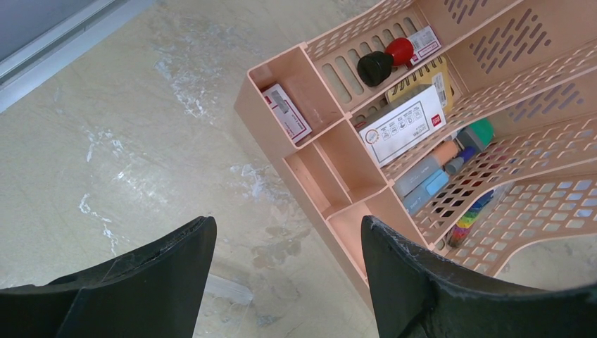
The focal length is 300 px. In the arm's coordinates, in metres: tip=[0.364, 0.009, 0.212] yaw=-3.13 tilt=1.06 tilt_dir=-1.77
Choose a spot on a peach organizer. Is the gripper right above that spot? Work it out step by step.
Peach organizer: pixel (519, 44)
Spot straight below the gripper: (232, 226)
Offset right in the picture ≈ 0.320 m
Offset up in the picture ≈ 0.220 m
Picture right, in the arm's axes = (cos(yaw), sin(yaw)) = (cos(-3.13), sin(-3.13)) = (-1.000, -0.012)
Picture up, in the arm's axes = (-sin(yaw), cos(yaw)) = (0.012, -1.000)
Move = offset right · picture right + offset up · picture up = 0.320 · (-1.000, -0.012) + 0.220 · (0.012, -1.000) = (-0.317, -0.224) m
Goal = tip + move = (0.364, 0.009) + (-0.317, -0.224) = (0.047, -0.215) m
Length of the move = √((-0.317)² + (-0.224)²) = 0.388 m
Lined up (within 0.02 m)? 0.388 ≥ 0.02, so no
